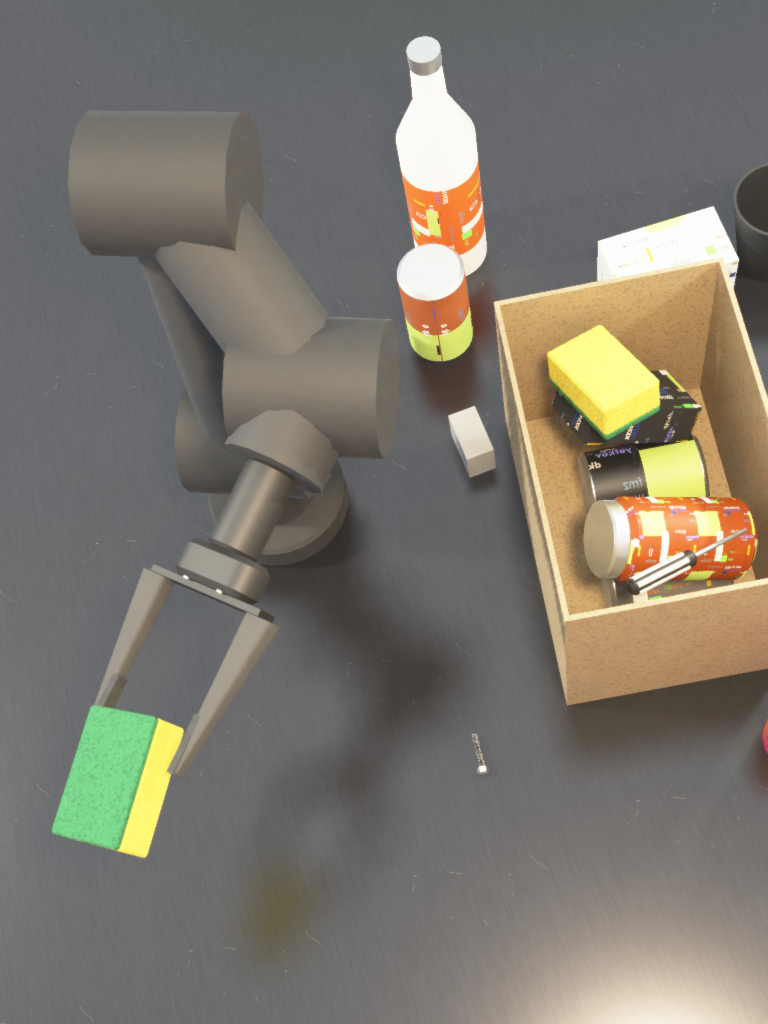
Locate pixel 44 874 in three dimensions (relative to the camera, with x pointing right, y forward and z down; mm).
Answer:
(-309, 1274, 330)

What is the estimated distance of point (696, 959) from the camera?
1.173 meters

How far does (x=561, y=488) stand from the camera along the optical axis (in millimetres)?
1368

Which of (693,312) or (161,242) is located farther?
(693,312)

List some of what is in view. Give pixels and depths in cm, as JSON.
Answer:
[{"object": "bottle", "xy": [440, 162], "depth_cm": 131.9}, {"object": "can", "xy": [651, 474], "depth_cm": 128.3}]

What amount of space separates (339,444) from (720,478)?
48.9 cm

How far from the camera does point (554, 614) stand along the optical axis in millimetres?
1200

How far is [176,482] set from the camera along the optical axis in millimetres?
1428

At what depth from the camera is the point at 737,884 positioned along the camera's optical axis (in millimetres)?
1194

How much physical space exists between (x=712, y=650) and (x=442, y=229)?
1.664 ft

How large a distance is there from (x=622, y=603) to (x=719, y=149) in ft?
1.860

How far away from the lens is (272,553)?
4.416 feet

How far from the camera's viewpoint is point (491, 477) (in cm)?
138.6

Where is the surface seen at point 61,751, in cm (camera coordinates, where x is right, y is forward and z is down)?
(-30.5, 132.2, 22.6)

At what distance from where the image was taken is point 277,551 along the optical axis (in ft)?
4.412

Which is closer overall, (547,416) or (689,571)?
(689,571)

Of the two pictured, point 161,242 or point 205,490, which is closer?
point 161,242

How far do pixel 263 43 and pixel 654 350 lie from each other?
2.185ft
